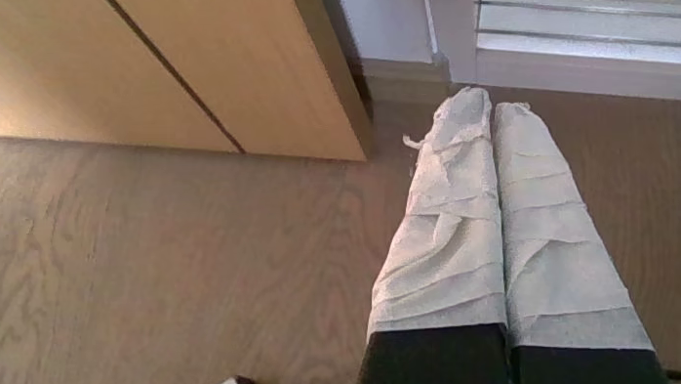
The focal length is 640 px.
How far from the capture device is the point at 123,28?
549 millimetres

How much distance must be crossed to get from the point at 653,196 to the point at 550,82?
7.14 inches

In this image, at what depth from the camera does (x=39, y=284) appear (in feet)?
2.60

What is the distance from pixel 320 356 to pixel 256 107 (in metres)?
0.27

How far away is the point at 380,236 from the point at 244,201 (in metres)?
0.17

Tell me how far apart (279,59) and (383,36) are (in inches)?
6.98

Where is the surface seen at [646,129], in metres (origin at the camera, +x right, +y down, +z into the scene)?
(0.364, -0.074, 0.717)

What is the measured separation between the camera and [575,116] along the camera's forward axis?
29.17 inches

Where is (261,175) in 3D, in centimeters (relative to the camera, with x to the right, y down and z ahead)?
(-9.2, -2.2, 78.9)

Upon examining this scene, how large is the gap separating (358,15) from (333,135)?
130 millimetres

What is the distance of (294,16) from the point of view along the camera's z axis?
493mm

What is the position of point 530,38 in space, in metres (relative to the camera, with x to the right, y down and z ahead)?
(0.222, -0.180, 0.714)

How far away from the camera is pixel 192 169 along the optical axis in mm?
809

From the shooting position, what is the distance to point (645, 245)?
0.67 metres

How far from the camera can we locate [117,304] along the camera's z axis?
2.518 feet

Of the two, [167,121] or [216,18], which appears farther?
[167,121]

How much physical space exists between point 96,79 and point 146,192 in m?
0.19

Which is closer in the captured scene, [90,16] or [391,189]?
[90,16]

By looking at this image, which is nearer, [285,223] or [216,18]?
[216,18]

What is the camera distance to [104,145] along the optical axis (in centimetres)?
84.1

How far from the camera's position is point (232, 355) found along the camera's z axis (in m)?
0.72
